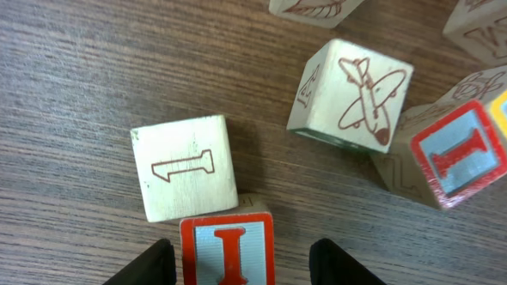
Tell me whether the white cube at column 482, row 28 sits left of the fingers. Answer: no
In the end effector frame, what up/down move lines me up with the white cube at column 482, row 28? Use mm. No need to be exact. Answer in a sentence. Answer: Move 69 mm up.
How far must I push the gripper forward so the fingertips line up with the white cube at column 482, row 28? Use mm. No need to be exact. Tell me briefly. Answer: Still 49 mm.
